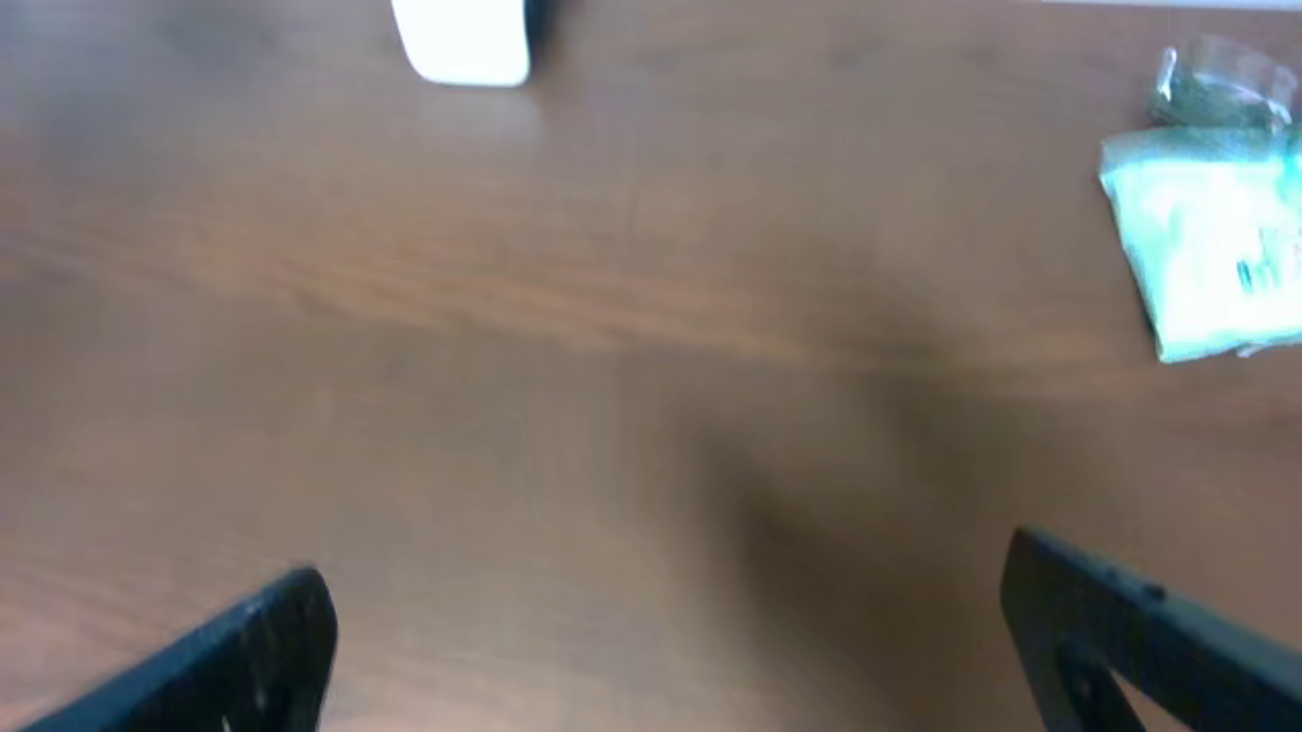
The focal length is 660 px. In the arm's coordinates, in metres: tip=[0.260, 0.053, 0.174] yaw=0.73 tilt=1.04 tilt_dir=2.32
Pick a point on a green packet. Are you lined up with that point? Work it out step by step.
Green packet: at (1201, 184)
Going straight down, the gripper lands: below the picture
Error right in the picture ≈ 0.280 m
Error up in the picture ≈ 0.244 m
Picture right, in the arm's axes = (cos(yaw), sin(yaw)) = (cos(0.73), sin(0.73)) = (0.745, 0.667)
Picture up, in the arm's axes = (-sin(yaw), cos(yaw)) = (-0.667, 0.745)
Move = error right × picture right + error up × picture up = 0.280 × (0.745, 0.667) + 0.244 × (-0.667, 0.745) = (0.046, 0.369) m
New position = tip + move = (0.260, 0.053) + (0.046, 0.369) = (0.306, 0.422) m
Length of the move = √(0.046² + 0.369²) = 0.372 m
Lined up (within 0.02 m)? 0.372 ≥ 0.02, so no
